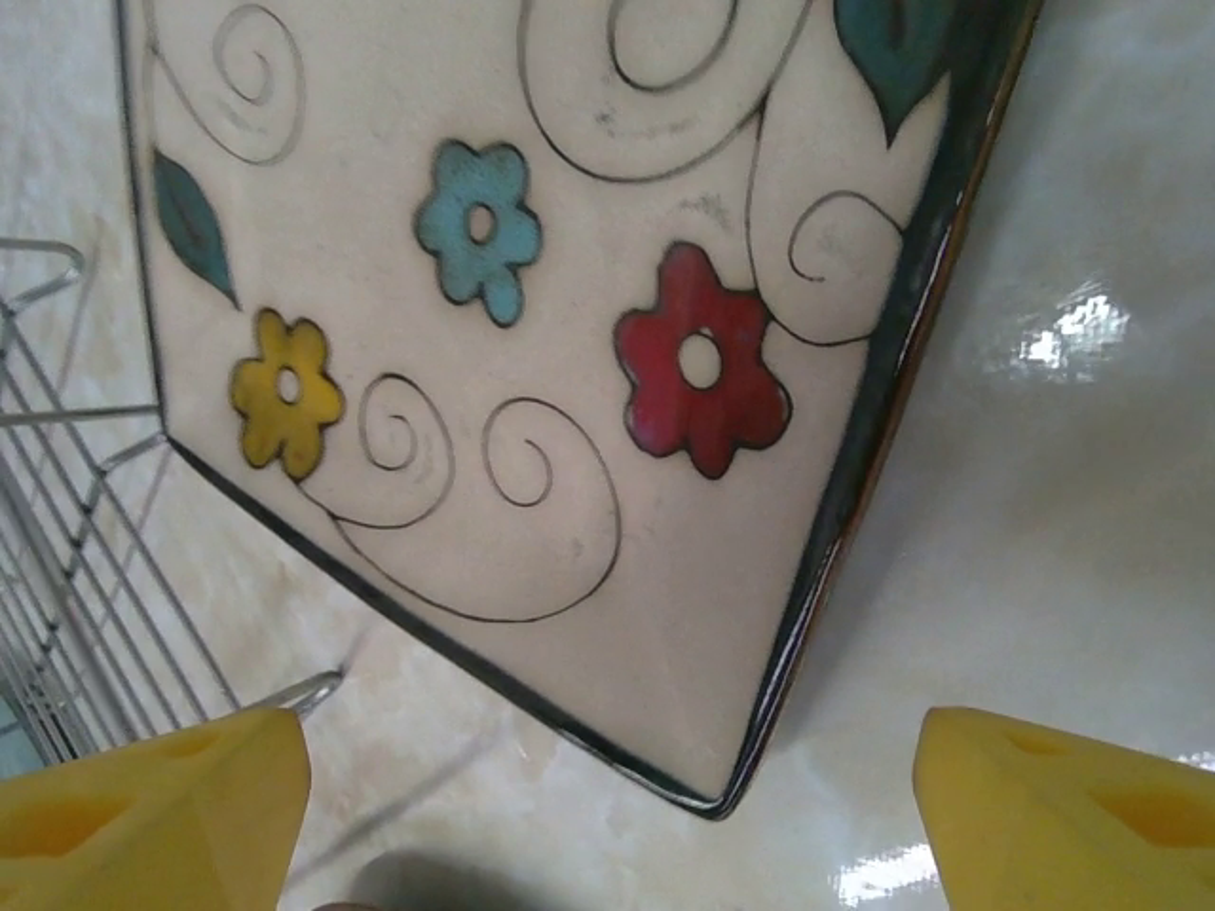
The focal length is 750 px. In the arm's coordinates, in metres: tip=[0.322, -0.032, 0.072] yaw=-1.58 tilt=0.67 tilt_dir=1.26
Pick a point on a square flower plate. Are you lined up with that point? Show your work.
Square flower plate: at (570, 380)
Where the gripper would land if it went straight down: (760, 622)
Offset right in the image ~ -0.047 m
Offset up in the image ~ 0.036 m
Image right, in the arm's axes = (cos(yaw), sin(yaw)) = (cos(-1.58), sin(-1.58)) = (-0.009, -1.000)
Image up, in the arm's axes = (-sin(yaw), cos(yaw)) = (1.000, -0.009)
Move = offset right * image right + offset up * image up = -0.047 * (-0.009, -1.000) + 0.036 * (1.000, -0.009) = (0.036, 0.047) m
Target = tip + move = (0.322, -0.032) + (0.036, 0.047) = (0.358, 0.015) m
Distance to move = sqrt(0.036**2 + 0.047**2) = 0.059 m
Lined up (within 0.02 m)? 0.059 >= 0.02, so no
